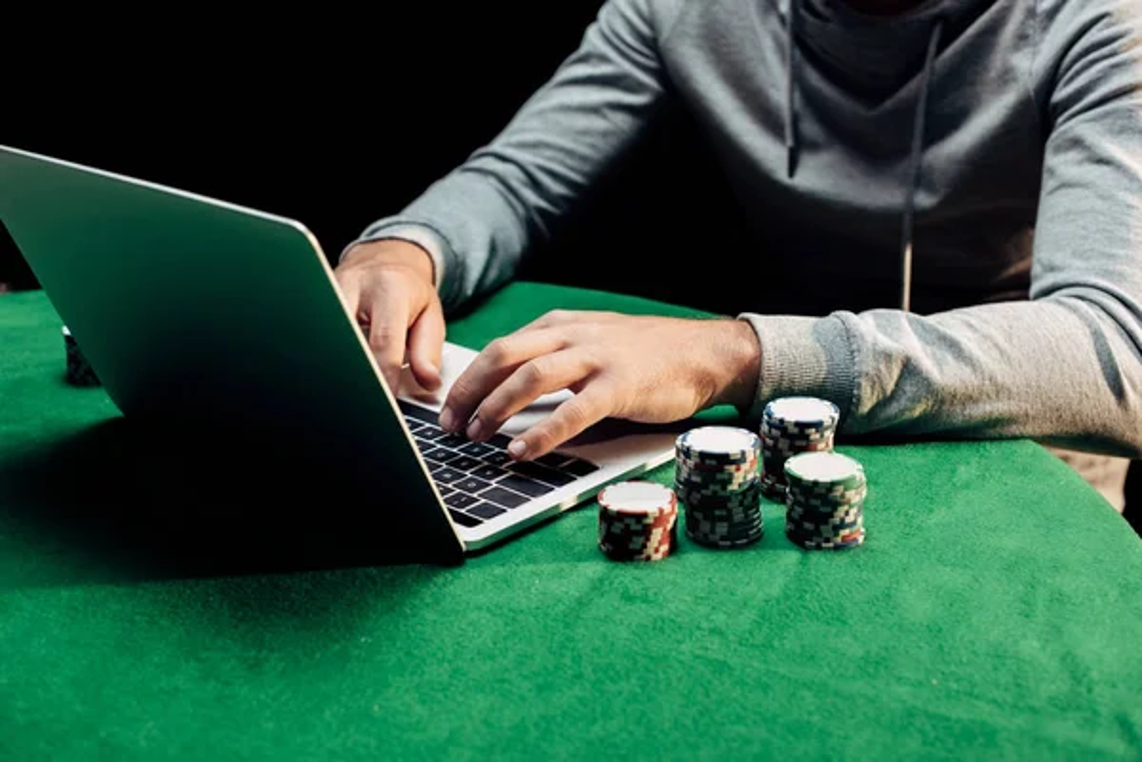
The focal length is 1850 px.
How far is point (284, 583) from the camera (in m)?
0.885
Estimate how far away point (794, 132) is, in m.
1.374
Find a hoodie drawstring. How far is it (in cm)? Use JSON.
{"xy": [916, 162], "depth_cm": 131.0}
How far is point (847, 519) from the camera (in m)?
0.904
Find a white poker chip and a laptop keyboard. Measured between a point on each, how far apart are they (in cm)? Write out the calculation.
White poker chip: pixel (638, 498), depth ≈ 90.2 cm
Laptop keyboard: pixel (484, 469), depth ≈ 98.1 cm
Difference in the image plane ≈ 7.9 cm
Depth difference = 98.1 - 90.2 = 7.9 cm
Total distance = √(difference in the image plane² + depth difference²) = √(7.9² + 7.9²) = 11.2 cm
